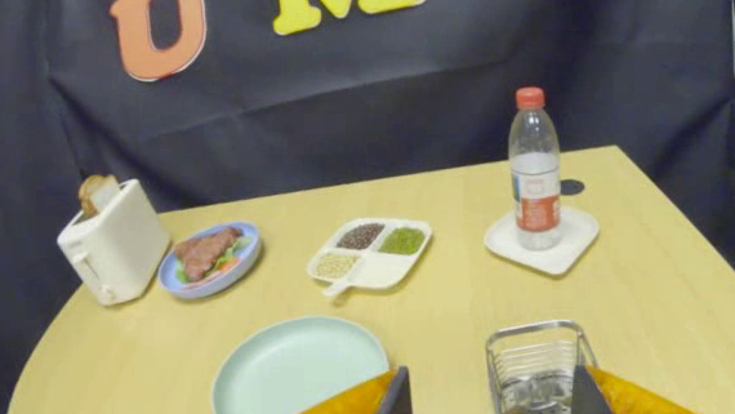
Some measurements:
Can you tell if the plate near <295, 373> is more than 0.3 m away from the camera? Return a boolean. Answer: True
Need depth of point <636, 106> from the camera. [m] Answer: 0.799
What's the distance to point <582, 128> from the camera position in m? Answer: 0.881
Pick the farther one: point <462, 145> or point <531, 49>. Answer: point <462, 145>
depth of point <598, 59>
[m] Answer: 0.784
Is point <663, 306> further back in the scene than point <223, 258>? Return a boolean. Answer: False
